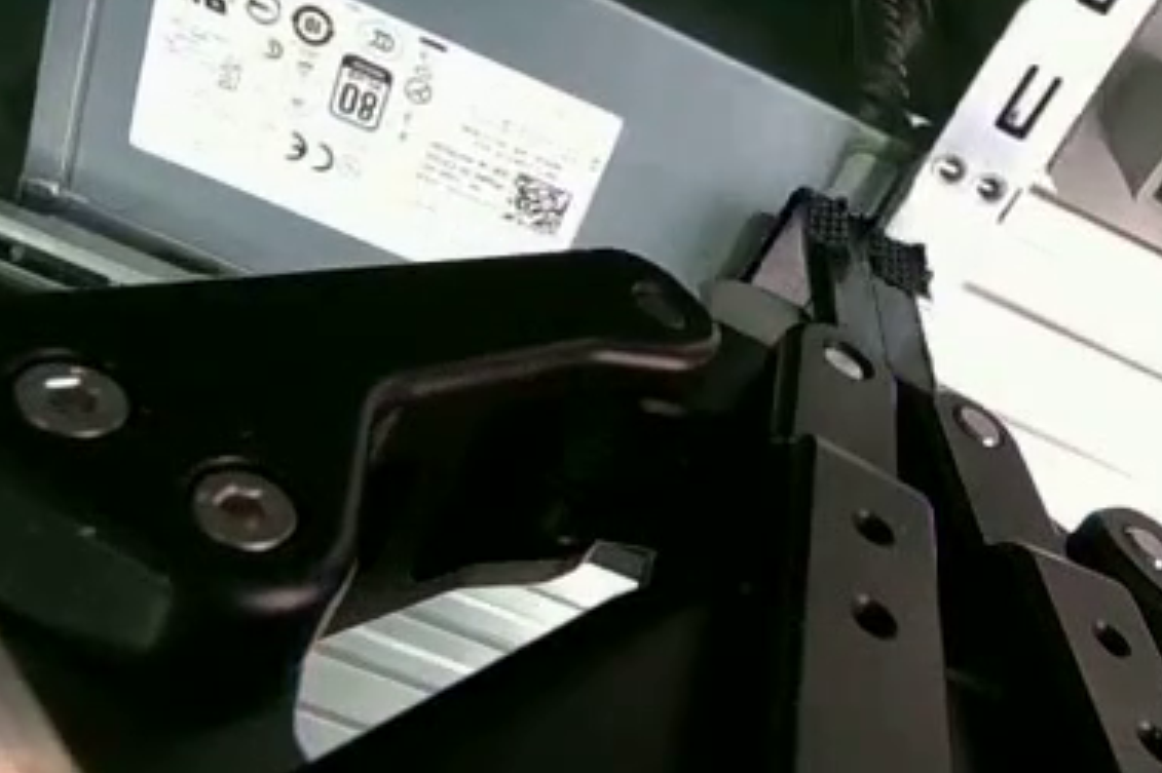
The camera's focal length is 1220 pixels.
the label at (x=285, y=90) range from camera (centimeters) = 20.4
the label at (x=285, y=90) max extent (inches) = 3.0
